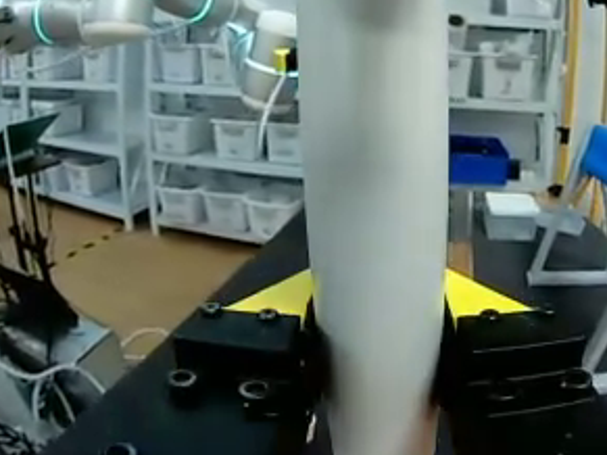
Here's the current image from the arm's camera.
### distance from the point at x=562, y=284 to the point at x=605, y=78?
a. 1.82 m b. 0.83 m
a

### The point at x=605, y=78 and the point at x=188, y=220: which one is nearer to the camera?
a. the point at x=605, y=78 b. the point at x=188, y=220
a

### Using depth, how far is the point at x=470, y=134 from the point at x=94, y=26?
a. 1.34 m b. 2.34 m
b

